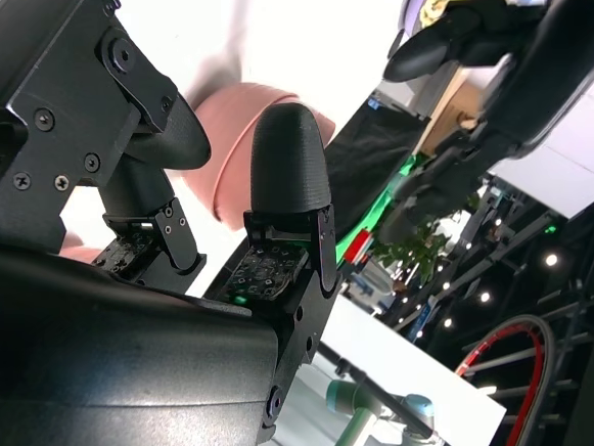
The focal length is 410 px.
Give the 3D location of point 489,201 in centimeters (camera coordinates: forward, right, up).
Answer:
(476.4, 225.7, 25.7)

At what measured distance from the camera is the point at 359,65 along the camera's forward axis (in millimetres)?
656

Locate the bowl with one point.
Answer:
[240,148]

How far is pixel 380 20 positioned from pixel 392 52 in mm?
161

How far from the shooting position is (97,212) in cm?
27.9

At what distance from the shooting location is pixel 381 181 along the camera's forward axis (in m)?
1.118

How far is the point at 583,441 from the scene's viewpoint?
2.952m

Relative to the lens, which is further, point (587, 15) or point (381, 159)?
point (381, 159)

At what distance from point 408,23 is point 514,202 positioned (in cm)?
460.8

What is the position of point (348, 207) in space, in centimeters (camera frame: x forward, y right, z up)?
(110.3, 13.9, 4.3)

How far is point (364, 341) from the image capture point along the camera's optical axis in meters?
2.086

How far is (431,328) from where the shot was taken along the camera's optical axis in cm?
506.8

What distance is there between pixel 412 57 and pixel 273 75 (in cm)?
18.7

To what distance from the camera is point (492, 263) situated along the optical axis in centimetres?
479.6

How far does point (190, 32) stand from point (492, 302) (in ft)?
17.411

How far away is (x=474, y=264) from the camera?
4883 mm

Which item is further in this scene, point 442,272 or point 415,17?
point 442,272

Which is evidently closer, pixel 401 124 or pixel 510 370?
pixel 401 124
